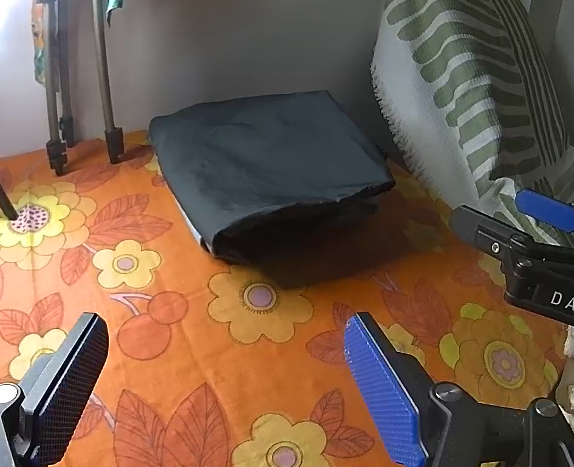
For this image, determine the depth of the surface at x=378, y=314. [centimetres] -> 35.0
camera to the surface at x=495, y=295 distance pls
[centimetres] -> 40.2
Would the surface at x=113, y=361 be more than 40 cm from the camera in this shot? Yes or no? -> No
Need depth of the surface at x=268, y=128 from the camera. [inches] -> 17.5
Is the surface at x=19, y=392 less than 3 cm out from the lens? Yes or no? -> No
